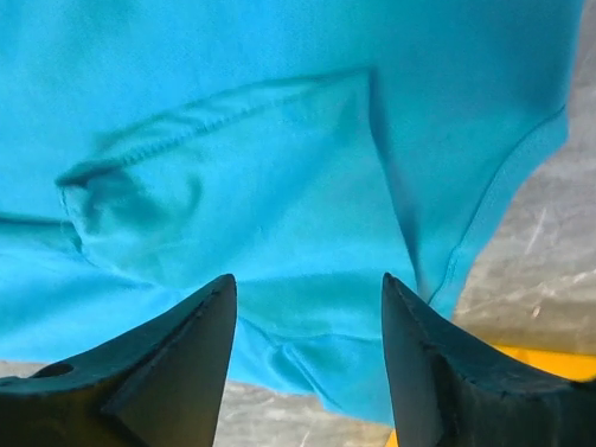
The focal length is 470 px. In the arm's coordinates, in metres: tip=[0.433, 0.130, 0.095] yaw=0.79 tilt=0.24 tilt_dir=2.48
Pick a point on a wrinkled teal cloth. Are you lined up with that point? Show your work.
Wrinkled teal cloth: at (305, 121)
Going straight down, the gripper lands at: (318, 174)
Offset right in the picture ≈ -0.006 m
Offset up in the picture ≈ 0.024 m
Picture right, in the arm's axes = (cos(yaw), sin(yaw)) = (cos(0.79), sin(0.79)) = (0.704, 0.710)
Picture up, in the arm's axes = (-sin(yaw), cos(yaw)) = (-0.710, 0.704)
Move = offset right × picture right + offset up × picture up = -0.006 × (0.704, 0.710) + 0.024 × (-0.710, 0.704) = (-0.021, 0.013) m
Goal = tip + move = (0.433, 0.130) + (-0.021, 0.013) = (0.412, 0.143) m
Distance to move = √((-0.021)² + 0.013²) = 0.025 m
Lined up (within 0.02 m)? 0.025 ≥ 0.02, so no
